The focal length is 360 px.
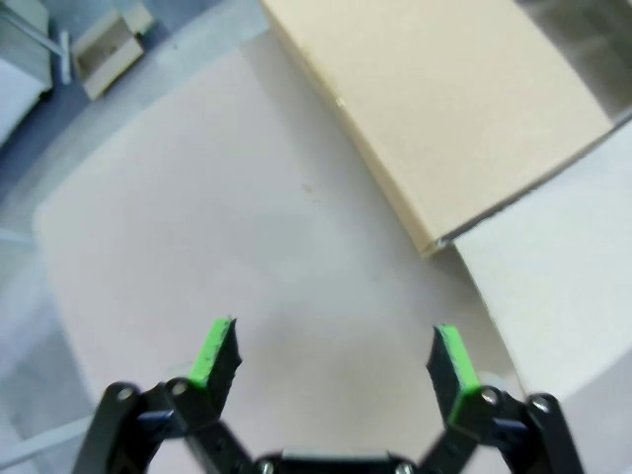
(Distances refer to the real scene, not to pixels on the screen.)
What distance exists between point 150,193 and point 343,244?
0.202 m

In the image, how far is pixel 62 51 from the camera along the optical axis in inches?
56.01

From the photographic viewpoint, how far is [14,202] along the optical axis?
1.501 m

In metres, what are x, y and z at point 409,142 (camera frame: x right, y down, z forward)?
(0.050, -0.054, 0.184)

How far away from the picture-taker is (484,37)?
18.1 centimetres

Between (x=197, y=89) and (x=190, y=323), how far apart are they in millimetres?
235

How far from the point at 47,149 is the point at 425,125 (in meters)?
1.995

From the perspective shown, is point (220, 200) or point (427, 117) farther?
point (220, 200)

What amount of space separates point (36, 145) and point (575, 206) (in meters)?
2.205

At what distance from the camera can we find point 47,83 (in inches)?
54.56

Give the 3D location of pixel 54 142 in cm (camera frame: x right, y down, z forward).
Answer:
(-135.5, -51.7, 145.6)

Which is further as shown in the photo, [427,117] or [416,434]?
[416,434]

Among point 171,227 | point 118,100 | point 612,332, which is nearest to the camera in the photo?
point 612,332

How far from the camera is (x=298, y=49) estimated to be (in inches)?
8.08

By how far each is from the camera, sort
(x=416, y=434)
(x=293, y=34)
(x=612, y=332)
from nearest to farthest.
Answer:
(x=612, y=332)
(x=293, y=34)
(x=416, y=434)

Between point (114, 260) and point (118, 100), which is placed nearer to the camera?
point (114, 260)

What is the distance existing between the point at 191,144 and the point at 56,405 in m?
1.836

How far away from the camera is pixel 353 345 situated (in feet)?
0.937

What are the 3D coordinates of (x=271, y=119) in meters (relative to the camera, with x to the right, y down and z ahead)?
(-0.042, -0.113, 0.315)

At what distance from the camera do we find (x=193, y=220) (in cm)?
32.3

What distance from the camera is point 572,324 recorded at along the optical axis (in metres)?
0.162

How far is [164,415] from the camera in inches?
3.56

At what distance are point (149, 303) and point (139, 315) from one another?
19 mm
